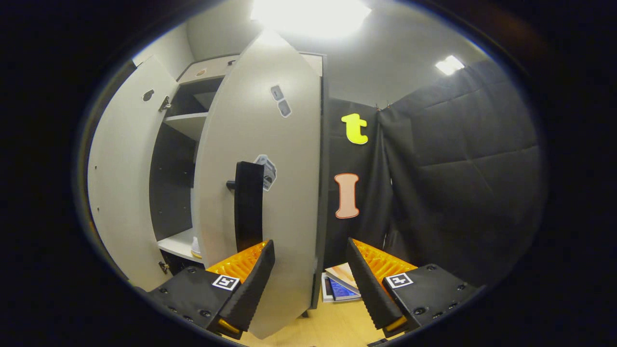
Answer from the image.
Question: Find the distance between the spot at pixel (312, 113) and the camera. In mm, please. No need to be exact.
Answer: 338

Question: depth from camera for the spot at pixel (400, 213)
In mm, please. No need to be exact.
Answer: 818

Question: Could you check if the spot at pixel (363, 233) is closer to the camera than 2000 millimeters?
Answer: yes

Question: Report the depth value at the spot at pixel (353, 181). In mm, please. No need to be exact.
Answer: 955

